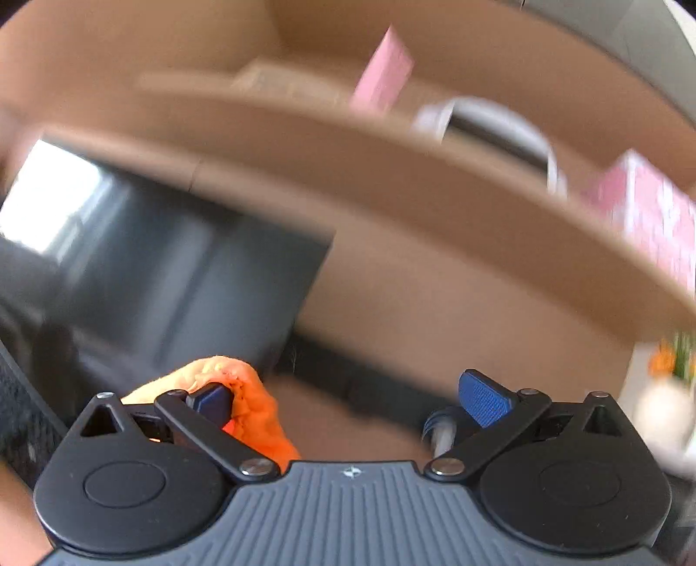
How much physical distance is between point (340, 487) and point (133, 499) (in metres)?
0.04

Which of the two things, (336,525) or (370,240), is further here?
(370,240)

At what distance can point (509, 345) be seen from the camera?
0.42 meters

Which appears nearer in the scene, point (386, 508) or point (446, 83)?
point (386, 508)

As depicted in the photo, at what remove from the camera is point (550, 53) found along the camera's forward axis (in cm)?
34.5

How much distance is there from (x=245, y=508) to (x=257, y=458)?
1.7 cm

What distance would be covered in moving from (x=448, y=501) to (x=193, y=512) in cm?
4.3

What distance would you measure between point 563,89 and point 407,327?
52.2cm

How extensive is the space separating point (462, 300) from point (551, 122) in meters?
0.43

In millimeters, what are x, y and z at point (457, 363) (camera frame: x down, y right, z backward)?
(101, 154, -420)

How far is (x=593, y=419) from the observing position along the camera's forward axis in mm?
66

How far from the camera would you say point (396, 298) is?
1.447 feet

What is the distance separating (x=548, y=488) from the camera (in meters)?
0.04

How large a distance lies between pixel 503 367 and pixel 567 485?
42.7 centimetres

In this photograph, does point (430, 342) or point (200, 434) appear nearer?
point (200, 434)

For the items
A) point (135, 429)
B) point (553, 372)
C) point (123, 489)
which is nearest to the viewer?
point (123, 489)

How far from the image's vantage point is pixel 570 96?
39.9 centimetres

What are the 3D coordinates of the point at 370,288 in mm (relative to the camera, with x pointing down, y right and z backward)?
(-5, 33, -446)

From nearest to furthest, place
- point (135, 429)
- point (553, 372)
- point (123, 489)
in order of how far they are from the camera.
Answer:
point (123, 489) → point (135, 429) → point (553, 372)

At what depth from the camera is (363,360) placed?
0.43 metres

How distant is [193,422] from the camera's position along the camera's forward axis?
0.227 ft

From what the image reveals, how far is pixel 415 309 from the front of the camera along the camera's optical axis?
43.8 cm

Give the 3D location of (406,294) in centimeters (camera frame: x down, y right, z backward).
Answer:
(0.5, 8.2, -44.2)
